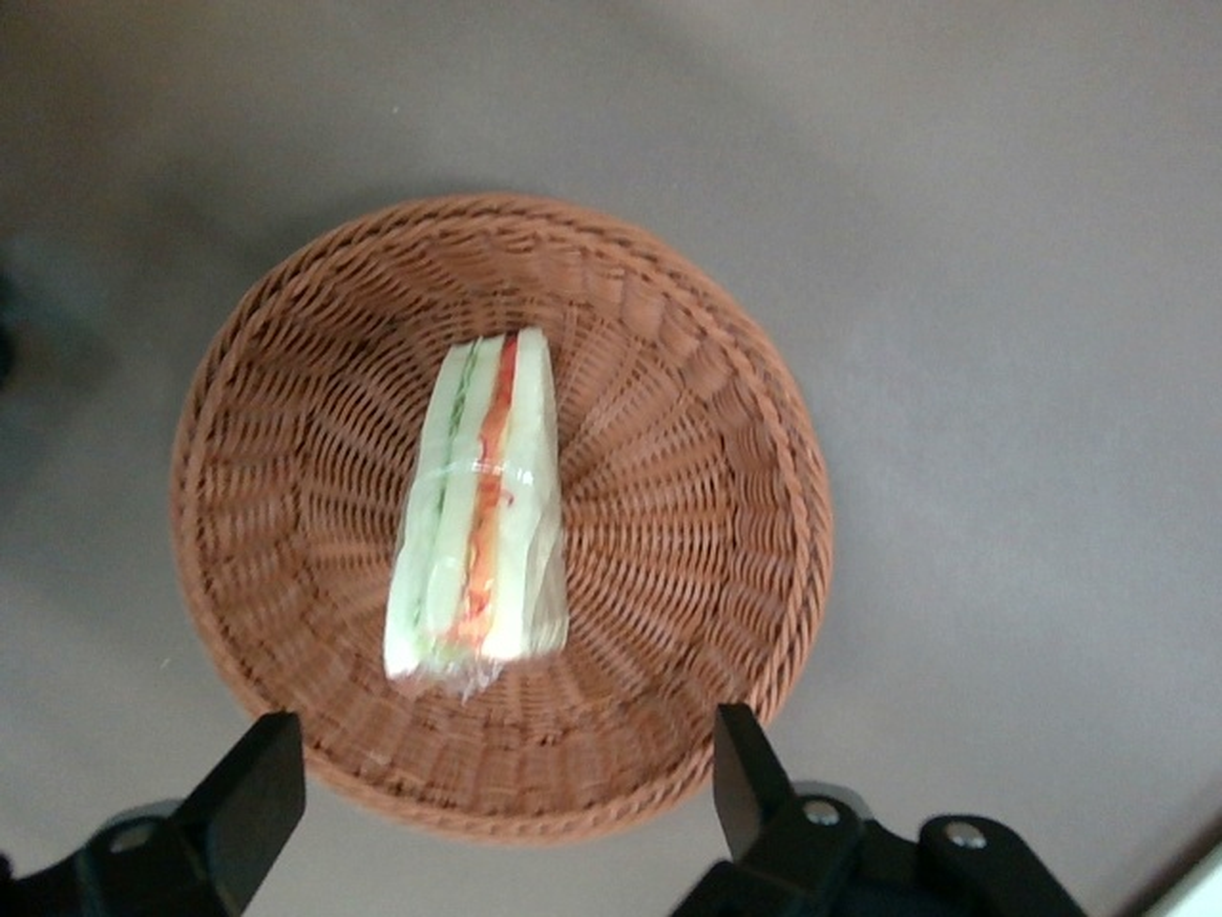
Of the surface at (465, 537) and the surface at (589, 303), the surface at (465, 537) is higher.
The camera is 360mm above the table.
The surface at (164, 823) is 277mm above the table.
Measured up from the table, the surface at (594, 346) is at 15mm.
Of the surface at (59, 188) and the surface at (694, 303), the surface at (694, 303) is higher.
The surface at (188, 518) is 50mm above the table.
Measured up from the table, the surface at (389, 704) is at 18mm.
